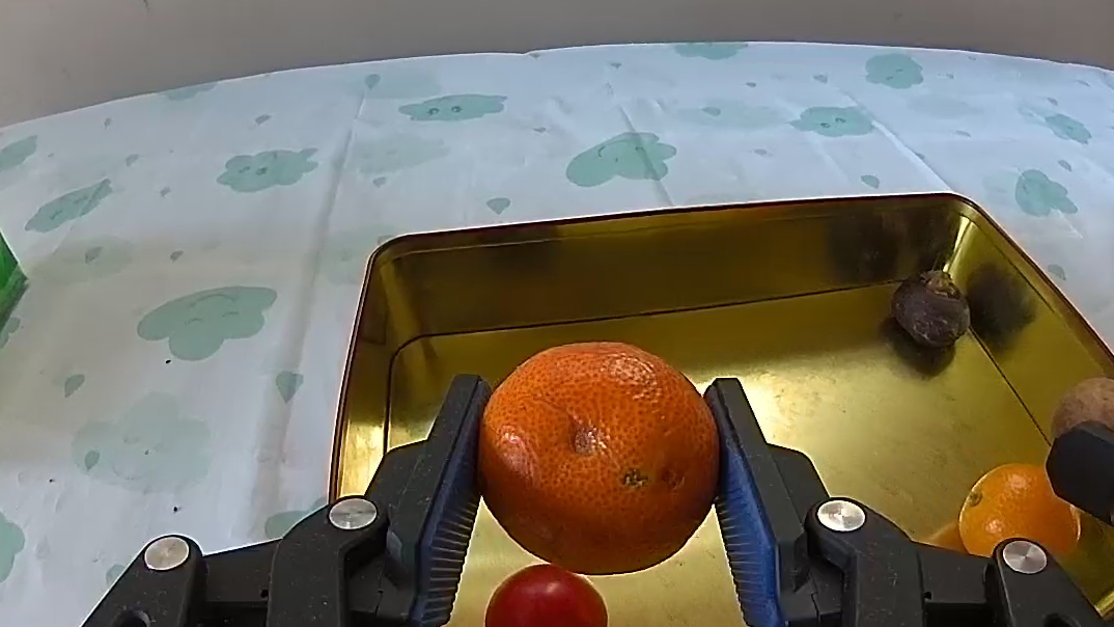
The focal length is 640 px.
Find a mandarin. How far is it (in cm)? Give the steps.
Position in the image: (600, 440)
Endpoints: (478, 458), (718, 458)
Span in the image = 718 − 478 = 240 px
Real span ≈ 3.9 cm
Depth = focal length × real span / span in the image = 640 × 3.9 / 240 = 10.4 cm
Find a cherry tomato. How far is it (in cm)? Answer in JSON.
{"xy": [548, 618], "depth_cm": 13.0}
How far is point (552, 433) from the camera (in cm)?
9.6
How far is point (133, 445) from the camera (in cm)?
18.4
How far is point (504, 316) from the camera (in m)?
0.233
